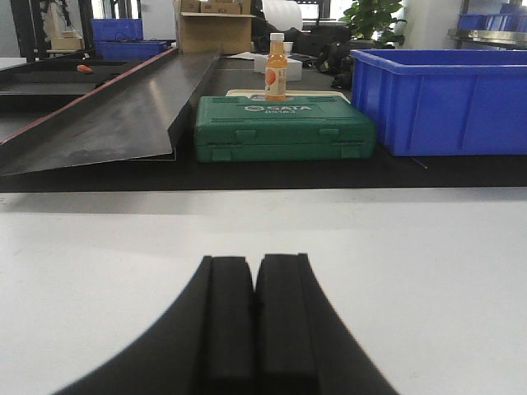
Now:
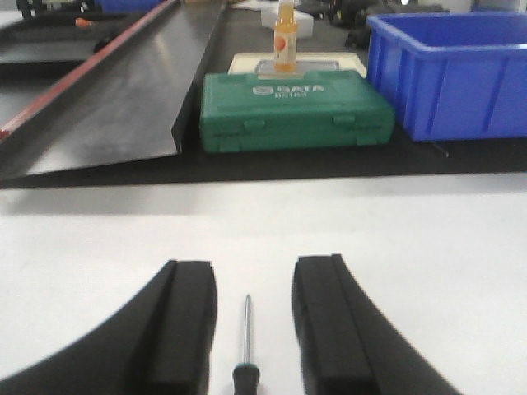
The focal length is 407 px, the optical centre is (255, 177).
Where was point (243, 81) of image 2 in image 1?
[236, 101]
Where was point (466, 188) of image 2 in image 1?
[444, 196]
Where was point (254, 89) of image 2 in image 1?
[246, 107]
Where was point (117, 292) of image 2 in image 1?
[109, 273]
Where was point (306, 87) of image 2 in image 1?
[295, 107]
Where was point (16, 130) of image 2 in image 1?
[18, 137]
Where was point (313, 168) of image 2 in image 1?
[300, 177]
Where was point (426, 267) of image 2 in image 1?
[407, 256]
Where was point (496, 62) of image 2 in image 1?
[467, 80]
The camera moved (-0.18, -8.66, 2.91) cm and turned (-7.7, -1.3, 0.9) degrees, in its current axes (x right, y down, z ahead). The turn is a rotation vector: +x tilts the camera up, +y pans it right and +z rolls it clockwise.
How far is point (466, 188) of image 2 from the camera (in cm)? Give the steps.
Same point in image 1: (444, 196)
Lens distortion: small
With the camera's turn undone = (444, 196) rotated by (7.7, 1.3, -0.9) degrees = (456, 138)
Disparity in y = 138 - 188 = -50 px
Pixels from centre = 138 - 177 = -39 px
Depth = (focal length · move down - pixels from centre · move ahead) / disparity = (407 · (-8.66) - (-39) · 2.91) / (-50) = (-3524.62 - (-113.49)) / (-50) = -3411.13 / (-50) = 68.2 cm
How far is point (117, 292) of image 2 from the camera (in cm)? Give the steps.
Same point in image 1: (109, 273)
Lens distortion: small
With the camera's turn undone = (109, 273) rotated by (7.7, 1.3, -0.9) degrees = (124, 218)
Disparity in y = 218 - 292 = -74 px
Pixels from centre = 218 - 177 = 41 px
Depth = (focal length · move down - pixels from centre · move ahead) / disparity = (407 · (-8.66) - 41 · 2.91) / (-74) = (-3524.62 - 119.31) / (-74) = -3643.93 / (-74) = 49.2 cm
